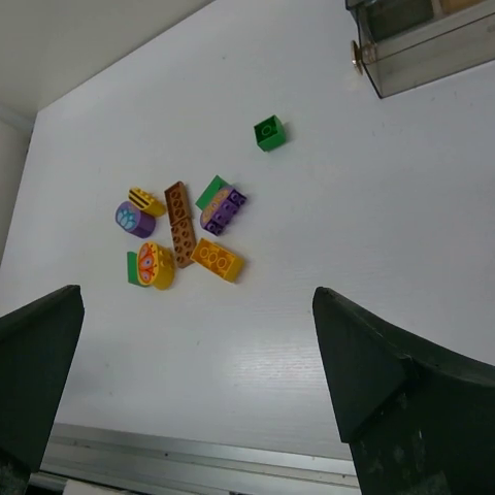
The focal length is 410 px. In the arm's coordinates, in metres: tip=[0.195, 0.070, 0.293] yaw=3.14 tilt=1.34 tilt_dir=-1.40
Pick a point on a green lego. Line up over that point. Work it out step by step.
Green lego: pixel (270, 134)
Going straight down, the gripper lands at: (400, 368)
Offset right in the image ≈ -0.097 m
Offset up in the image ≈ 0.285 m
Image right, in the arm's axes = (cos(yaw), sin(yaw)) = (cos(3.14), sin(3.14)) = (-1.000, 0.002)
Image up, in the arm's axes = (-sin(yaw), cos(yaw)) = (-0.002, -1.000)
Move = offset right × image right + offset up × image up = -0.097 × (-1.000, 0.002) + 0.285 × (-0.002, -1.000) = (0.096, -0.285) m
New position = tip + move = (0.195, 0.070) + (0.096, -0.285) = (0.291, -0.215) m
Distance to move = √(0.096² + (-0.285)²) = 0.301 m
Lined up already (within 0.02 m)? 0.301 ≥ 0.02, so no
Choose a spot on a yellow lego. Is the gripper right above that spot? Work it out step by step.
Yellow lego: pixel (225, 263)
Going straight down, the gripper lands at: (400, 368)
Offset right in the image ≈ -0.168 m
Offset up in the image ≈ 0.130 m
Image right, in the arm's axes = (cos(yaw), sin(yaw)) = (cos(3.14), sin(3.14)) = (-1.000, 0.002)
Image up, in the arm's axes = (-sin(yaw), cos(yaw)) = (-0.002, -1.000)
Move = offset right × image right + offset up × image up = -0.168 × (-1.000, 0.002) + 0.130 × (-0.002, -1.000) = (0.168, -0.130) m
New position = tip + move = (0.195, 0.070) + (0.168, -0.130) = (0.363, -0.060) m
Distance to move = √(0.168² + (-0.130)²) = 0.212 m
Lined up (within 0.02 m)? 0.212 ≥ 0.02, so no
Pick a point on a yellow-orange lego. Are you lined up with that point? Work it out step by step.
Yellow-orange lego: pixel (156, 267)
Going straight down, the gripper lands at: (400, 368)
Offset right in the image ≈ -0.269 m
Offset up in the image ≈ 0.144 m
Image right, in the arm's axes = (cos(yaw), sin(yaw)) = (cos(3.14), sin(3.14)) = (-1.000, 0.002)
Image up, in the arm's axes = (-sin(yaw), cos(yaw)) = (-0.002, -1.000)
Move = offset right × image right + offset up × image up = -0.269 × (-1.000, 0.002) + 0.144 × (-0.002, -1.000) = (0.269, -0.145) m
New position = tip + move = (0.195, 0.070) + (0.269, -0.145) = (0.464, -0.075) m
Distance to move = √(0.269² + (-0.145)²) = 0.306 m
Lined up (within 0.02 m)? 0.306 ≥ 0.02, so no
